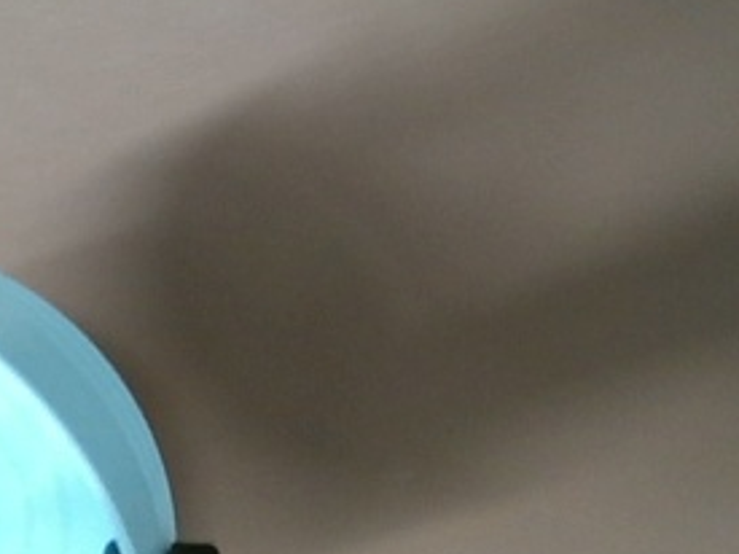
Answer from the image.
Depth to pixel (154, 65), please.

Pixel (154, 65) sits 10.0 inches from the camera.

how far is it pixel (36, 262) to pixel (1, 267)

A string stretched from pixel (36, 262) to pixel (1, 267) would measure 0.4 inches.

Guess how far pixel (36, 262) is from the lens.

The depth of pixel (36, 262) is 10.9 inches.

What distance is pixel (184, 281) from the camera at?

Pixel (184, 281) is at a depth of 10.7 inches.

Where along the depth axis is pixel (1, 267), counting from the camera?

Relative to the camera, pixel (1, 267) sits at a depth of 11.0 inches.

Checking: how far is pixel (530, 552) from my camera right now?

The camera is separated from pixel (530, 552) by 11.2 inches.

